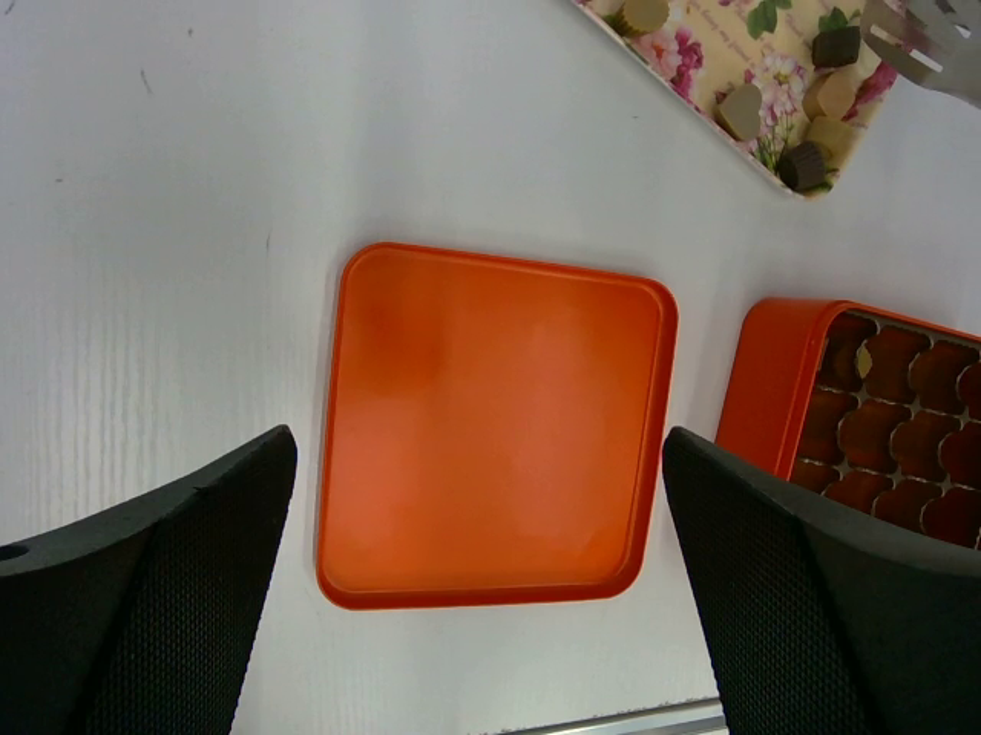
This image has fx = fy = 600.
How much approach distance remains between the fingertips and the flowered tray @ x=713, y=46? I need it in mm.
264 millimetres
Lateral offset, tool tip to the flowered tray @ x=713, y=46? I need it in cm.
right 12.7 centimetres
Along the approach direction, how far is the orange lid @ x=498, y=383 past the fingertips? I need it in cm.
11.8 centimetres
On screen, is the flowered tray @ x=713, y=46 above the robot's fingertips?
yes
